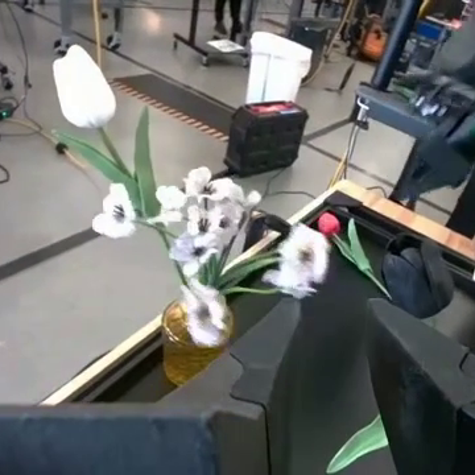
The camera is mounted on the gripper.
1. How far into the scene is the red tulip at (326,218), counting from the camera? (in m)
About 0.754 m.
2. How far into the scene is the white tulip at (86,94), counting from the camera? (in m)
About 0.270 m.
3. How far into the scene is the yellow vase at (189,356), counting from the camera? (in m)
About 0.423 m.
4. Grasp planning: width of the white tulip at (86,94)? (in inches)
1.3 in
